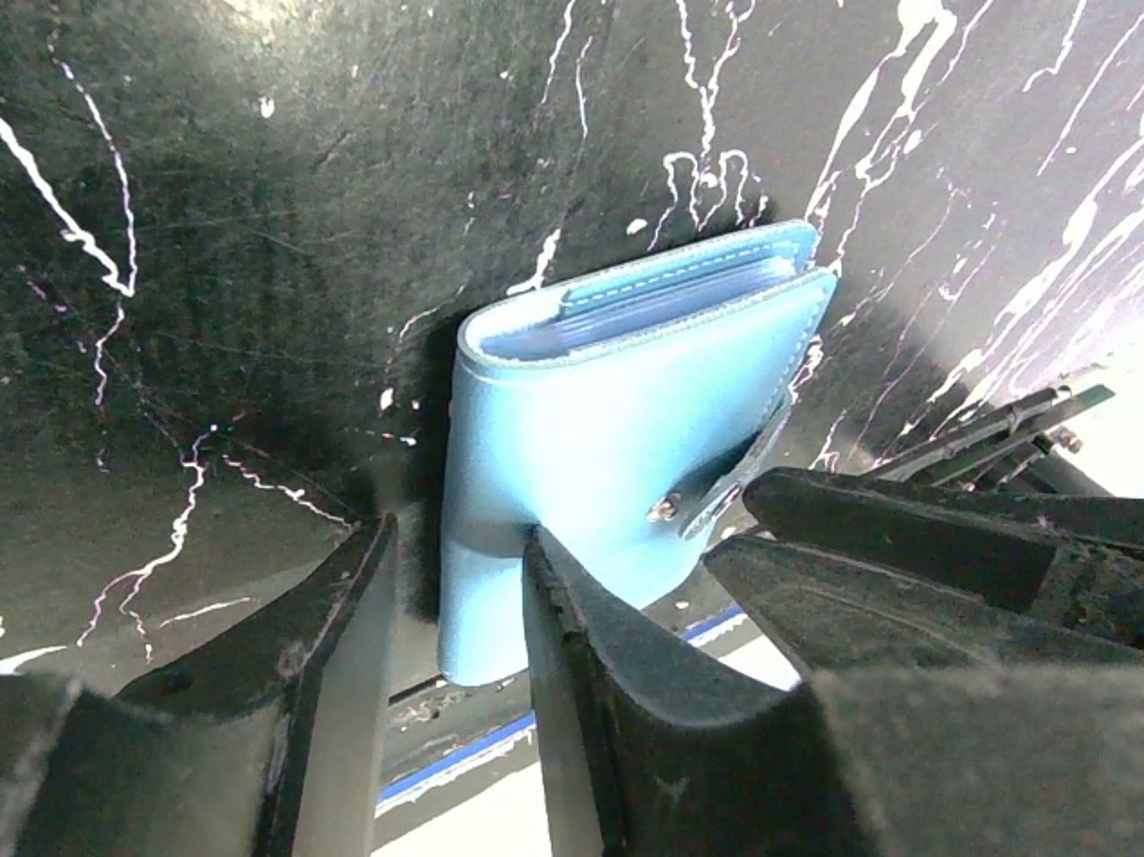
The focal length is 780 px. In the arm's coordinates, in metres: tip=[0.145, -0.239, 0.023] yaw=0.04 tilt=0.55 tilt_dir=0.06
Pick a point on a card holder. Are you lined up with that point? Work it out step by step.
Card holder: at (626, 368)
Where the gripper would land: (454, 532)
Gap right in the image ~ 0.026 m
Gap up in the image ~ 0.037 m
Image right, in the arm's axes = (cos(yaw), sin(yaw)) = (cos(0.04), sin(0.04)) = (0.999, 0.040)
Image up, in the arm's axes = (-sin(yaw), cos(yaw)) = (-0.040, 0.999)
Move = gap right * image right + gap up * image up = 0.026 * (0.999, 0.040) + 0.037 * (-0.040, 0.999) = (0.024, 0.038) m
Goal = tip + move = (0.145, -0.239) + (0.024, 0.038) = (0.169, -0.201) m
Length of the move = sqrt(0.024**2 + 0.038**2) = 0.045 m
Lined up (within 0.02 m)? 0.045 >= 0.02, so no
